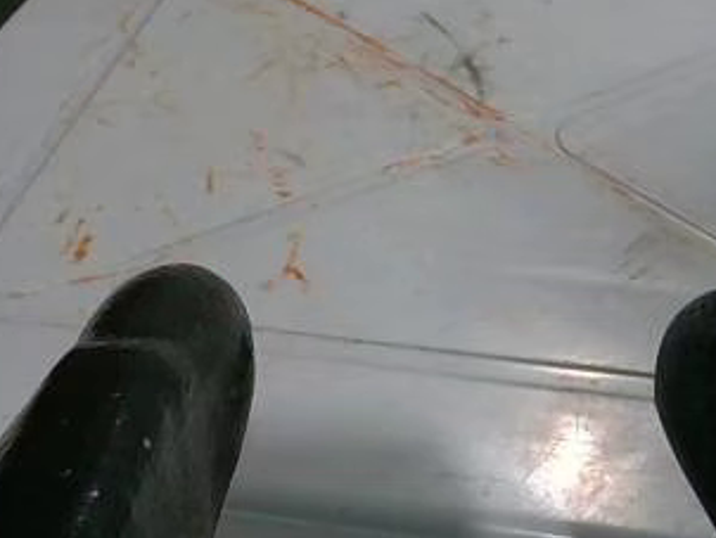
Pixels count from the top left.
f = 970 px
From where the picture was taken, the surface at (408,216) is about 18.4 centimetres away.
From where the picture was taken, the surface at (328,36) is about 23.6 centimetres away.
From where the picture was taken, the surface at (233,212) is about 18.4 centimetres away.
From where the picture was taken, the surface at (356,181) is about 19.2 centimetres away.
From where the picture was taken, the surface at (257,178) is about 19.2 centimetres away.
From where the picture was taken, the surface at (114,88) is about 21.6 centimetres away.
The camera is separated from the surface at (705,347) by 9.5 centimetres.
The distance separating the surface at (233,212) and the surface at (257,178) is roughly 1.1 centimetres.
